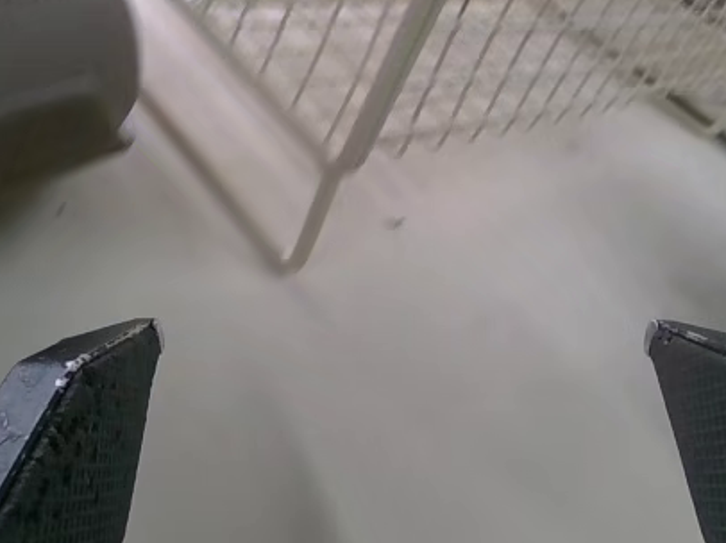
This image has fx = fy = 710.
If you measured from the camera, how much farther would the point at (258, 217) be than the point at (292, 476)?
~51mm.
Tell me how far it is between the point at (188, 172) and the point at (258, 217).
~23mm.
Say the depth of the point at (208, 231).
~173mm.
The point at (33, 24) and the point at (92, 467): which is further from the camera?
The point at (33, 24).
